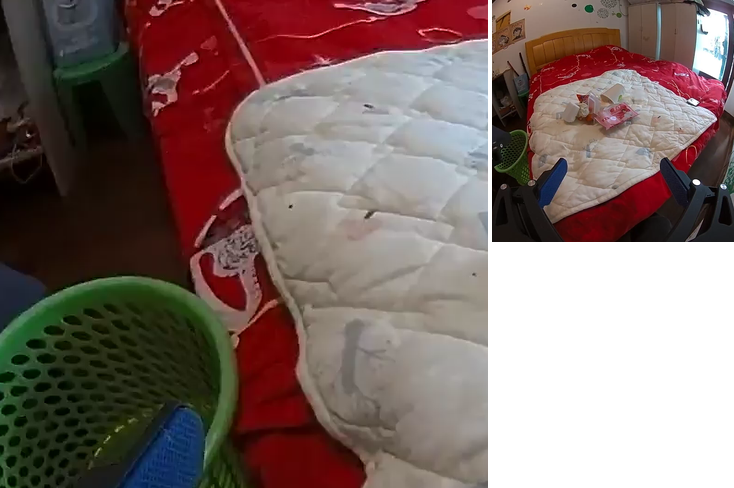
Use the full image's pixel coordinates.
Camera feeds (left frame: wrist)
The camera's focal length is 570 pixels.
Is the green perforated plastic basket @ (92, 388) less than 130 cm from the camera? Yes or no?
Yes.

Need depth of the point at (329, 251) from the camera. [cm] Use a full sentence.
The range from the camera to the point at (329, 251) is 38.3 cm.

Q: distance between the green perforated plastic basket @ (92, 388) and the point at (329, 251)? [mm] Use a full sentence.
The distance from the green perforated plastic basket @ (92, 388) to the point at (329, 251) is 335 mm.

